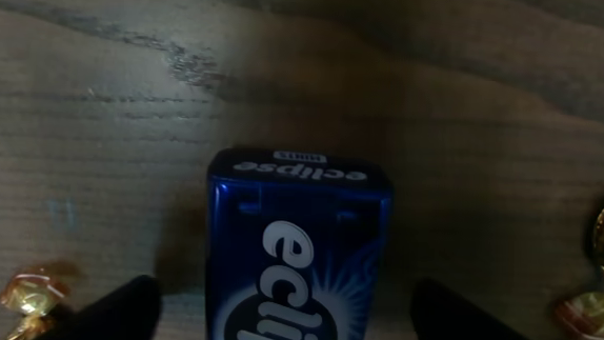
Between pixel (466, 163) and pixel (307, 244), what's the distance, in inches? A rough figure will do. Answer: around 2 inches
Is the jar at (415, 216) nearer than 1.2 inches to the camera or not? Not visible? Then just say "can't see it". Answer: can't see it
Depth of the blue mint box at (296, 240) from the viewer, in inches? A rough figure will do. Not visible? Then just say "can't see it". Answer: around 3 inches
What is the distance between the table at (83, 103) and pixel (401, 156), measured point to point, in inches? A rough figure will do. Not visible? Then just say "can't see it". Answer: around 3 inches
